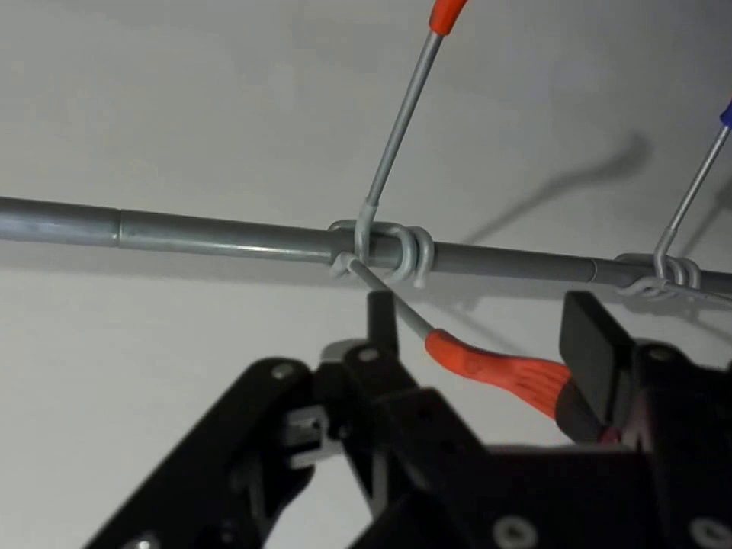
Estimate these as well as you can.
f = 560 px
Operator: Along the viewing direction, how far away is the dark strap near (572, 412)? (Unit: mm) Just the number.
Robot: 223
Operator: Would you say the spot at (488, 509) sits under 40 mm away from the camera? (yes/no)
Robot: No
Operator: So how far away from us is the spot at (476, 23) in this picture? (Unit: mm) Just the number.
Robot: 779
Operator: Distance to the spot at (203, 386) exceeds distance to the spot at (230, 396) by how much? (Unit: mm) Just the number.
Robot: 425
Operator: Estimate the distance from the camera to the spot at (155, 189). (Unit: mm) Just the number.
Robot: 551
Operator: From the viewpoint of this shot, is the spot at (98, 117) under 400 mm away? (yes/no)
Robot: No
